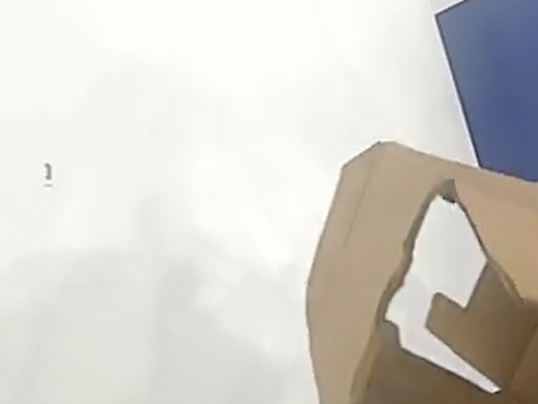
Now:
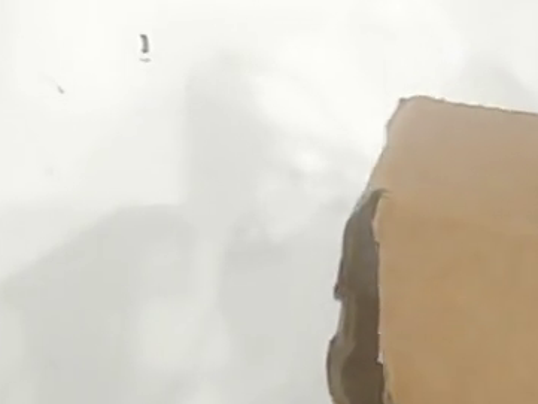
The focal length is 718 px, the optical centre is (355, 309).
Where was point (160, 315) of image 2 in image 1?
out of view
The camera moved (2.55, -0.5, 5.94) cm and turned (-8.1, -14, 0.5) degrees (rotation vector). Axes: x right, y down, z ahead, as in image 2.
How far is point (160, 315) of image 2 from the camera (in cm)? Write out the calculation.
In image 1: out of view, so can't triangulate
Estimated depth ~ 28.2 cm
